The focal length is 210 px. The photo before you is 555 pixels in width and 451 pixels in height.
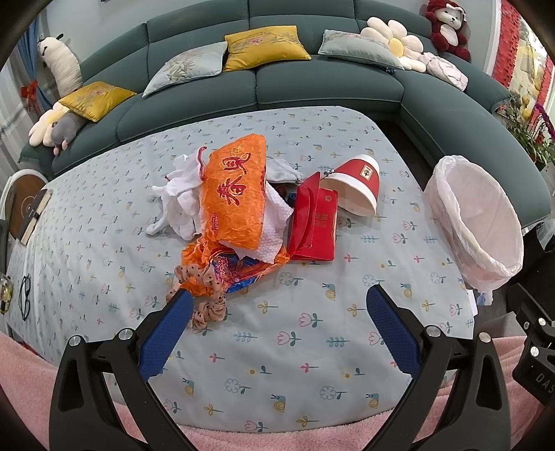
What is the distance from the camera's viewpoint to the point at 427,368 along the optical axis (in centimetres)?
4.6

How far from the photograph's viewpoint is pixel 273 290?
0.749 feet

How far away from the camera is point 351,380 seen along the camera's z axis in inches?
6.50

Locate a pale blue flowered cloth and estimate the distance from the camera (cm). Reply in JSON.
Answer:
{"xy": [312, 347], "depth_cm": 19.0}

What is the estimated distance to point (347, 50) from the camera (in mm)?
730

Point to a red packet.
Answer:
(317, 225)

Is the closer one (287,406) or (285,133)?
(287,406)

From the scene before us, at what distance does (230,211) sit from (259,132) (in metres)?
0.256

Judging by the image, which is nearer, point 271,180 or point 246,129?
point 271,180

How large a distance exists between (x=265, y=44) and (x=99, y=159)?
0.887 meters

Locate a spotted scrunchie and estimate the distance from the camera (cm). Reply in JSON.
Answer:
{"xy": [204, 305], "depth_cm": 20.6}

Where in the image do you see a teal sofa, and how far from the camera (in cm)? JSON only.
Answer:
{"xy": [312, 83], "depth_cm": 73.2}

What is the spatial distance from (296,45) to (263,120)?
750mm

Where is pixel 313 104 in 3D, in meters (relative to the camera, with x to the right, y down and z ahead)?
(0.146, -0.504, 0.783)

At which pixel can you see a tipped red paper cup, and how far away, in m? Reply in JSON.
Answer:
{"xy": [359, 185], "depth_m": 0.249}

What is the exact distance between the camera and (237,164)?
234mm

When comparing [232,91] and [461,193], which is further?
[232,91]

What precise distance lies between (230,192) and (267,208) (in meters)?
0.045

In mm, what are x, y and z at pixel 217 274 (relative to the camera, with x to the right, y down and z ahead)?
(-66, 53, 221)

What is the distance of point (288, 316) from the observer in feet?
0.691

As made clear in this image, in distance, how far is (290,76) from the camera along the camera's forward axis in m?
0.735

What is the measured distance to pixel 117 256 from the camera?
0.263 meters

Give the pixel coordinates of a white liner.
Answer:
[475,218]
